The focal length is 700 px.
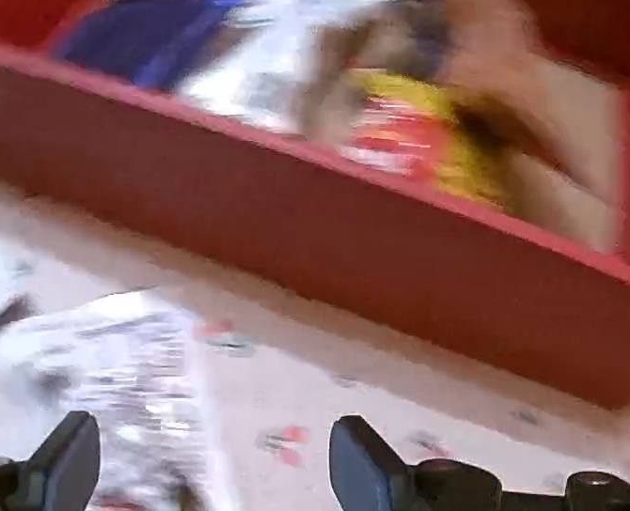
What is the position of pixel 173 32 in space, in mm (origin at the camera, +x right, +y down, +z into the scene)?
(-54, -88, 263)

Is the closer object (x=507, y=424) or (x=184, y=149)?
(x=184, y=149)

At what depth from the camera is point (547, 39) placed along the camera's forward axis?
32.7 centimetres

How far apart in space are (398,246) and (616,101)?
18.7 cm

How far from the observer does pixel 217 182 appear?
0.207m

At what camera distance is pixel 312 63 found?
0.272 metres

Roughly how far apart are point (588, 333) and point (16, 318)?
0.185 metres

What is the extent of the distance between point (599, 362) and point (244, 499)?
0.395 ft

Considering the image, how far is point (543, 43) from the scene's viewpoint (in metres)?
0.329

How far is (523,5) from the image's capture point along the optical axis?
0.318 meters

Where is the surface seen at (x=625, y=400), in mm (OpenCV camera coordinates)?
(111, 49, 227)

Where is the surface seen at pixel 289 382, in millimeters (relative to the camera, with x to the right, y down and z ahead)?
(-8, 41, 224)

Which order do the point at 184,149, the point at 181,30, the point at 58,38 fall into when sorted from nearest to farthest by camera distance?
the point at 184,149
the point at 181,30
the point at 58,38

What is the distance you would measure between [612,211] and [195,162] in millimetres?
181

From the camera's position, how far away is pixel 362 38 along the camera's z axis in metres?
0.312

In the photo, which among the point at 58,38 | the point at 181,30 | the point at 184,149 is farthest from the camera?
the point at 58,38

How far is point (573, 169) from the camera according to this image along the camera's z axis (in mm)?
239

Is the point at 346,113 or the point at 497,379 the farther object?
the point at 346,113

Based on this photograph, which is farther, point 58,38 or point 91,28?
point 58,38

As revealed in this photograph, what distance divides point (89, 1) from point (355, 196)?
0.665ft

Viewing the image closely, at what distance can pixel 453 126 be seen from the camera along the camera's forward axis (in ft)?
0.840

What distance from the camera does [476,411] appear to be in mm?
227

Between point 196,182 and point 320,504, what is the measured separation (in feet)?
0.345
